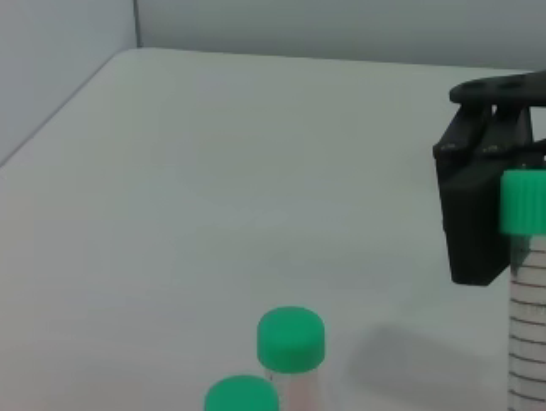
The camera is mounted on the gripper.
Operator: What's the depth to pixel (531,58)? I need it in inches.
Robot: 31.6
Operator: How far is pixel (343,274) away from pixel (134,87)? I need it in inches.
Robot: 11.2
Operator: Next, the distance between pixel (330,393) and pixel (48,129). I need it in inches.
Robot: 12.7
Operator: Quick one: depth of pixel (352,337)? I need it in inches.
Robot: 19.8
